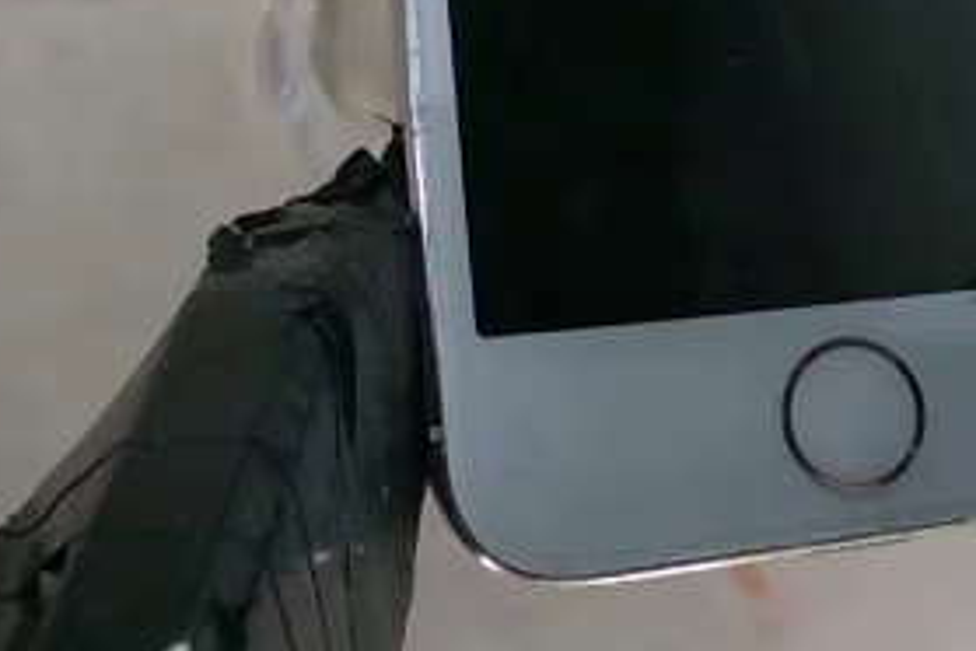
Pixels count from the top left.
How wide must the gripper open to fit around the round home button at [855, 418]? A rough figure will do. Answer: 1 centimeter.
